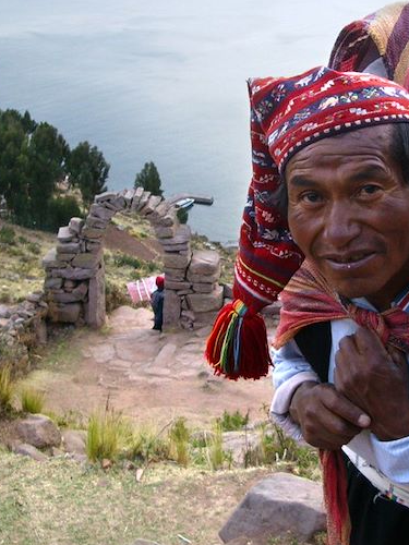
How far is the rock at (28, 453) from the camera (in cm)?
434.4
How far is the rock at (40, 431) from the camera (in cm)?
499.6
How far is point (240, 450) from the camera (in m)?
4.676
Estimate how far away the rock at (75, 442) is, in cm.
519.3
